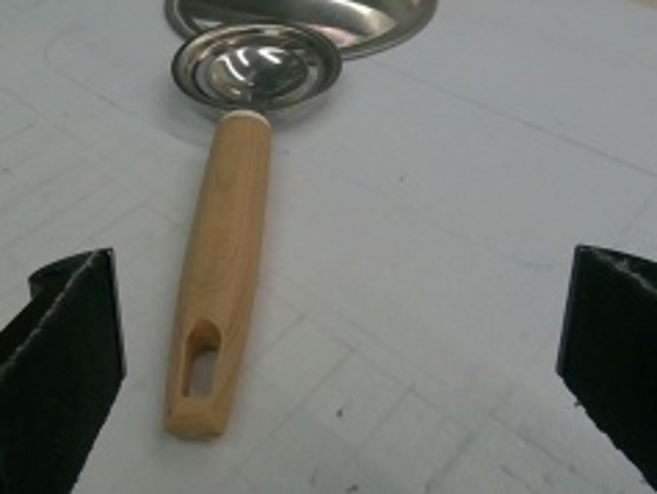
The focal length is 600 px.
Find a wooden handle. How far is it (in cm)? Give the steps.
Location: (219, 274)
Edge pixels: (182, 269), (256, 282)
Size in pixels = √((256 - 182)² + (282 - 269)²) = 75 px
Physical size ≈ 2.2 cm
Distance from the camera = focal length × physical size / size in pixels = 600 × 2.2 / 75 = 17.6 cm
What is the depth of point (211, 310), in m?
0.168
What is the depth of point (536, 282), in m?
0.190
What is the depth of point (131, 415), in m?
0.164
